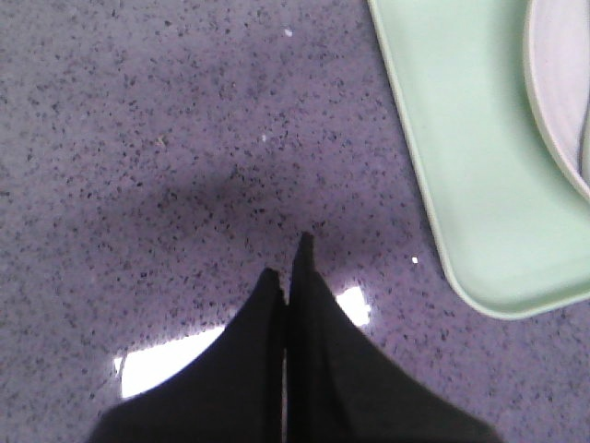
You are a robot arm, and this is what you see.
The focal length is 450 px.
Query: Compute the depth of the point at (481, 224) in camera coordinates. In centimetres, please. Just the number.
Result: 24.6
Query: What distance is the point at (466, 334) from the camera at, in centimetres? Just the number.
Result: 24.4
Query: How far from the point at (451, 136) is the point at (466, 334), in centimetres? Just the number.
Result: 10.7
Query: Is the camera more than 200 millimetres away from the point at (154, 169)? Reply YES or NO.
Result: YES
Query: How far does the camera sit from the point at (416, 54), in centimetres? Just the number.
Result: 24.9
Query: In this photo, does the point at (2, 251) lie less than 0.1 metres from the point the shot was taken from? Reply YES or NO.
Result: NO
